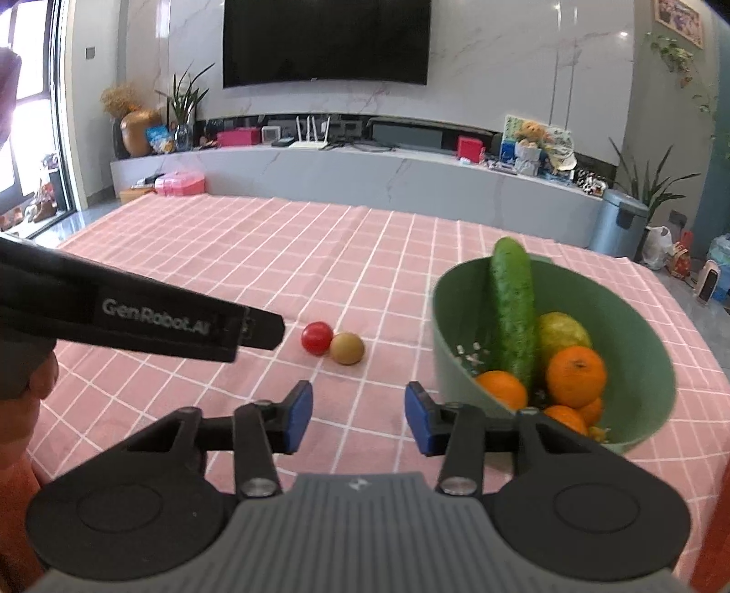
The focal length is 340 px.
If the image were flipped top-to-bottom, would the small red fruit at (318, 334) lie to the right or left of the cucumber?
left
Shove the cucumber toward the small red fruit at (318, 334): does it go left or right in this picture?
left
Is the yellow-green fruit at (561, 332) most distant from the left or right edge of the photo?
left
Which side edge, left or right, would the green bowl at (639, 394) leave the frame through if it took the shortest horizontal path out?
right
